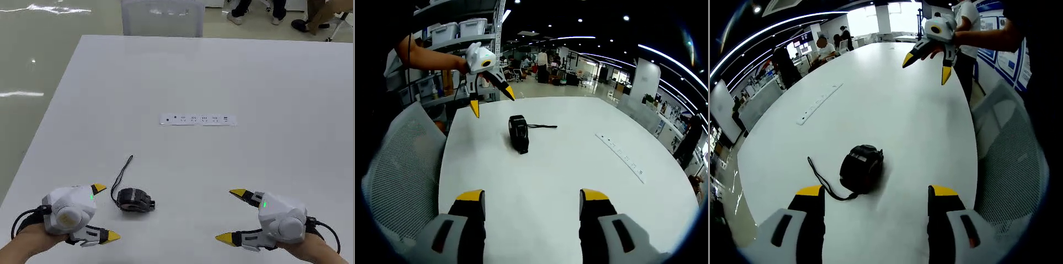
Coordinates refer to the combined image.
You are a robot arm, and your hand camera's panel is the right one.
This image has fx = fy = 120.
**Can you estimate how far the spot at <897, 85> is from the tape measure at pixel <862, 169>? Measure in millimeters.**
Somewhere around 404 millimeters.

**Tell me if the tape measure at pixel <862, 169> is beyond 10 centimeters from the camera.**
yes

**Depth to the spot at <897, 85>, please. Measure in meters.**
0.459 meters from the camera.

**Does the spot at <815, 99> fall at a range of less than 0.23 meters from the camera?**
no

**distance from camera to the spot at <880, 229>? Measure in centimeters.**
That's 16.6 centimeters.

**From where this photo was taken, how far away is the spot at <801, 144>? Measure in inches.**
12.2 inches from the camera.

